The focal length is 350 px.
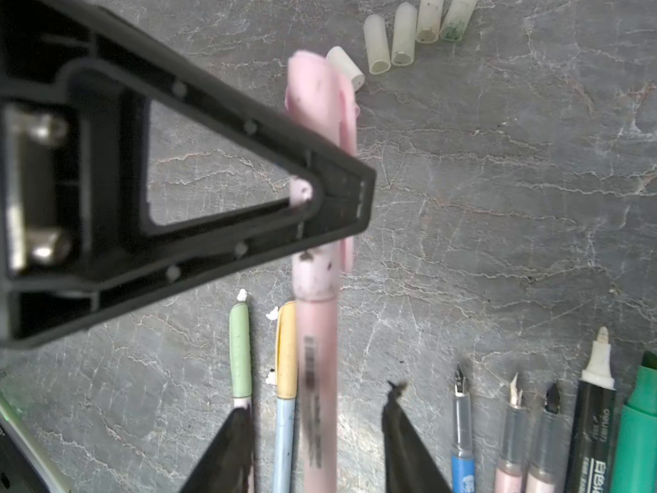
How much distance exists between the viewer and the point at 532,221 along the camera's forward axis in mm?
213

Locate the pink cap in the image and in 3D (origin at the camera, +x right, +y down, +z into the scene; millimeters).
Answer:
[314,102], at (-3, -32, 83)

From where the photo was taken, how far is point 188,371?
0.904ft

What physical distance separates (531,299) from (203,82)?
205 millimetres

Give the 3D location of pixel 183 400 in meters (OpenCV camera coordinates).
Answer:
(-0.110, 0.109, 0.274)

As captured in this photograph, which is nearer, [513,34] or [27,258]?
[27,258]

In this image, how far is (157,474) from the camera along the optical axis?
0.27 meters

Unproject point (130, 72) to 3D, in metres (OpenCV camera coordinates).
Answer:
(-0.037, -0.030, 0.063)

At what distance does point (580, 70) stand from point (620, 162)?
0.187 ft

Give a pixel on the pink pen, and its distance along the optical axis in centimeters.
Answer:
(314,359), 9.9 centimeters

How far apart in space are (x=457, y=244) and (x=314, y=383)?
0.15m

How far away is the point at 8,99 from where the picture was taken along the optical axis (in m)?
0.06

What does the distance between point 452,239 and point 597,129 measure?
98 millimetres

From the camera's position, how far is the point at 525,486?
196mm

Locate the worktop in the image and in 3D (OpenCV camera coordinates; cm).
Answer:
(561,195), at (13.3, -2.8, 21.0)

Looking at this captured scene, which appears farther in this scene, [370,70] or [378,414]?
[370,70]

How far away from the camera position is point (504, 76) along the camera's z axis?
228mm

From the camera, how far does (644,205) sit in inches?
7.77

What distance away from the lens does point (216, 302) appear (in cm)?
27.5

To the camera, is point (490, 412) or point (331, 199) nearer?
point (331, 199)
